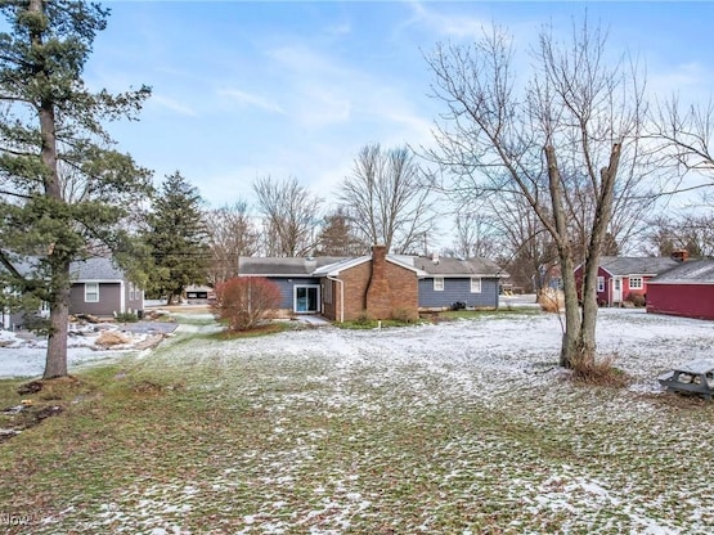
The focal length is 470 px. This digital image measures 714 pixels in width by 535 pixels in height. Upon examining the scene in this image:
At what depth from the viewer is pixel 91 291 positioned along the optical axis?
27159mm

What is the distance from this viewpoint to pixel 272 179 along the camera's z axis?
45.6 m

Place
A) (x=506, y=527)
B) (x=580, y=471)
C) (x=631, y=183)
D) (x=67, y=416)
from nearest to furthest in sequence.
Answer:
1. (x=506, y=527)
2. (x=580, y=471)
3. (x=67, y=416)
4. (x=631, y=183)

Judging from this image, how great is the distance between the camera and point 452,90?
34.7ft

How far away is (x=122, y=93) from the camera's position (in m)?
9.94

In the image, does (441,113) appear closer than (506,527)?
No

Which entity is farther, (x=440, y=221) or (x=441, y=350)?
(x=440, y=221)

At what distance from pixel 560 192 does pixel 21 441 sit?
1094cm

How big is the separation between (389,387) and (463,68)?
7.19m

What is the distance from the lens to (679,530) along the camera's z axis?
3.65 m

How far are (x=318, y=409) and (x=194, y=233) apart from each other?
41.4 metres

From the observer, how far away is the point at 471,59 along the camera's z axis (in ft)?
33.8

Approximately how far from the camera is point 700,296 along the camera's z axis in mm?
24937

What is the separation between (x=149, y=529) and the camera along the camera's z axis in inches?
156

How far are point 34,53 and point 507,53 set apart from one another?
9.50 meters

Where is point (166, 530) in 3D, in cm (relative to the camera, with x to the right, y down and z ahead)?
(-157, 218, 392)

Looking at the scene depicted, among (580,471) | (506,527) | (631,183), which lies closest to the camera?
(506,527)

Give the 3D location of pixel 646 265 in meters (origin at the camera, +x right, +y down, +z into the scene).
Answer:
(22.78, -0.16, 36.03)

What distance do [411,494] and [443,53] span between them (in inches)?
366

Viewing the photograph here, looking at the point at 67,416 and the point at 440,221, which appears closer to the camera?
the point at 67,416

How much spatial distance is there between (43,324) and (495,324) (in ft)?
59.1

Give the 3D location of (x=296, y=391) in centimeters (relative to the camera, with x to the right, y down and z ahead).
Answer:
(-119, 245, 929)

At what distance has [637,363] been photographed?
1141 centimetres
